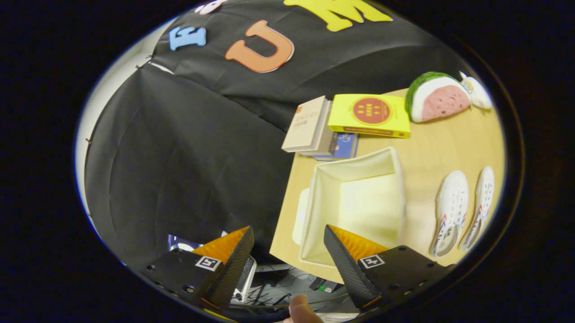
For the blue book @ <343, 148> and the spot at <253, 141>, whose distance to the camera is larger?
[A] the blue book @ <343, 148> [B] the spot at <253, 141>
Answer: B
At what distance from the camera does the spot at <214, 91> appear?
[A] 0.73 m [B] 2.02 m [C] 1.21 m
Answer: A
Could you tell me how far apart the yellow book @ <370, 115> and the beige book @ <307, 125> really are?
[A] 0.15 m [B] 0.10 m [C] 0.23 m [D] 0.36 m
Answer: C
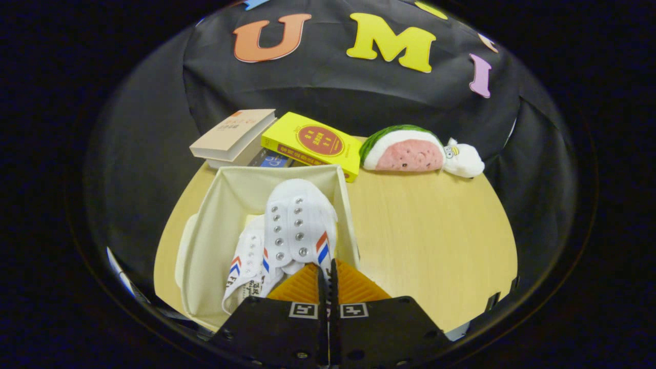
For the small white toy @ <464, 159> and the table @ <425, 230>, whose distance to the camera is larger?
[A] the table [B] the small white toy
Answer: B
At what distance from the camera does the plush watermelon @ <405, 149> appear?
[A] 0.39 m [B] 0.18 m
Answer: A
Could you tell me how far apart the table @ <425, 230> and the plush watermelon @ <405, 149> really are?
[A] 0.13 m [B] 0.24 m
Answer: B
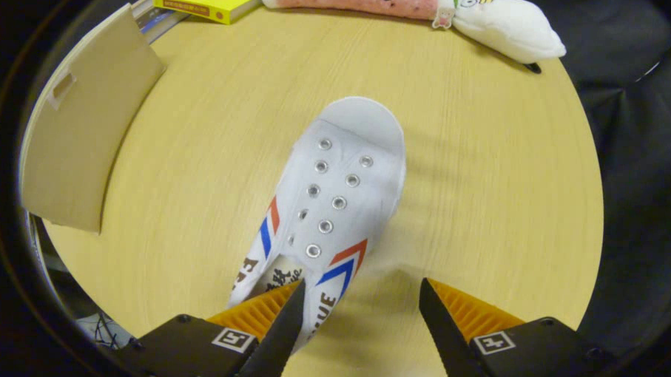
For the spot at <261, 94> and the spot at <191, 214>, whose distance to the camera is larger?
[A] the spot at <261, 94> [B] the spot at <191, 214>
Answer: A
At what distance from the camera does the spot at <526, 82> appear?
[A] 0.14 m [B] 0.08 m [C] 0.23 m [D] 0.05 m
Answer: C
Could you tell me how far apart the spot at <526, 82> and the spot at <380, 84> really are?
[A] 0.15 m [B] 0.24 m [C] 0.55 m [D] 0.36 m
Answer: B
